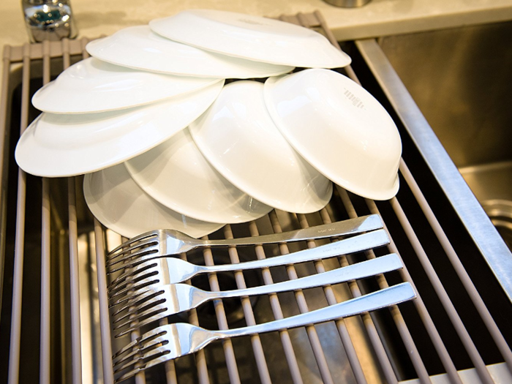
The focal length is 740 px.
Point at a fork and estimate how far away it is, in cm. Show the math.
Position in the image: (200, 337)
Edge pixels: (115, 359), (413, 291)
Apparent size = √((413 - 115)² + (359 - 291)²) = 306 px
Real size ≈ 20.2 cm
Distance from the camera = focal length · real size / apparent size = 740 · 20.2 / 306 = 48.8 cm
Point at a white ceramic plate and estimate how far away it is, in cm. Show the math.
Position in the image: (105, 135)
Edge pixels: (16, 160), (221, 88)
Apparent size = √((221 - 16)² + (160 - 88)²) = 217 px
Real size ≈ 15.4 cm
Distance from the camera = focal length · real size / apparent size = 740 · 15.4 / 217 = 52.5 cm
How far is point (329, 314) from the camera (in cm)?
49.9
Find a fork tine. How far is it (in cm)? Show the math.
Position in the image: (141, 340)
Edge pixels: (112, 356), (165, 327)
Apparent size = √((165 - 112)² + (356 - 327)²) = 60 px
Real size ≈ 4.0 cm
Distance from the camera = focal length · real size / apparent size = 740 · 4.0 / 60 = 49.3 cm
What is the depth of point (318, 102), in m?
0.53
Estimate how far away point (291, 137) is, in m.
0.52
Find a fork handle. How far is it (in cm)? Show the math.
Position in the image: (330, 311)
Edge pixels: (218, 336), (414, 291)
Apparent size = √((414 - 218)² + (336 - 291)²) = 201 px
Real size ≈ 13.7 cm
Distance from the camera = focal length · real size / apparent size = 740 · 13.7 / 201 = 50.4 cm
